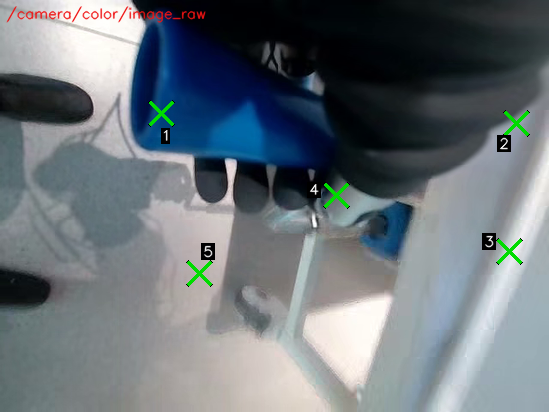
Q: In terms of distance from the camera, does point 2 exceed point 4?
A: Yes.
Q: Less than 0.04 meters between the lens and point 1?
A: No.
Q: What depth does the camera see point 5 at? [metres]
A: Approximately 0.640 meters.
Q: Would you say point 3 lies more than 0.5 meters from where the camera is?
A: No.
